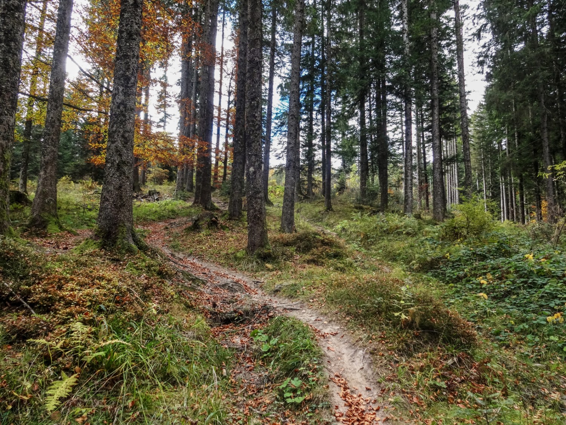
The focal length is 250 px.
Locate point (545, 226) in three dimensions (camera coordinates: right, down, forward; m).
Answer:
(9.10, 0.47, 8.80)

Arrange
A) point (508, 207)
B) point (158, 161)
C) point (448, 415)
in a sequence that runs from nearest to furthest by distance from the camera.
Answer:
point (448, 415), point (158, 161), point (508, 207)

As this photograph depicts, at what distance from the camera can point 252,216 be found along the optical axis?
8484 mm

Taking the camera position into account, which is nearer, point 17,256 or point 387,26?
point 17,256

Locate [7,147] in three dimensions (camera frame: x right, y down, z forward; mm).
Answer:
(-4647, -1089, 4293)

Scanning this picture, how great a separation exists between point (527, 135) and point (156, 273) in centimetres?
2711

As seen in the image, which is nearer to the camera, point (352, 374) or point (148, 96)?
point (352, 374)

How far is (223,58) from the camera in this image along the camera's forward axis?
922 inches

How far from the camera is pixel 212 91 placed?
15383 millimetres

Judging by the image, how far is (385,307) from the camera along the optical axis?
4.64 metres

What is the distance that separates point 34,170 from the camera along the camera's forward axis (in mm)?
20828

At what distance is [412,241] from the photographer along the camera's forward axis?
10.1 metres

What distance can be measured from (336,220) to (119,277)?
14.2 metres

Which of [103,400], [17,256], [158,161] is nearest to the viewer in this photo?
[103,400]

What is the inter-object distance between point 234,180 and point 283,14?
8.40m

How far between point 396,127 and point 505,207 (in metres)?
17.8

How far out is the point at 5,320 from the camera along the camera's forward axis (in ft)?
8.25

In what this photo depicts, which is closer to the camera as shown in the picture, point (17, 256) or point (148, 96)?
point (17, 256)

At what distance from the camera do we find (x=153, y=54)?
12.0m

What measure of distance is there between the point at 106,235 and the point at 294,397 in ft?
15.9

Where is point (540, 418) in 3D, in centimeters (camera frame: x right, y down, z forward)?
(265, 212, 262)

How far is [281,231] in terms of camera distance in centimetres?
1139

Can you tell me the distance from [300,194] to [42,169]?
61.6 ft
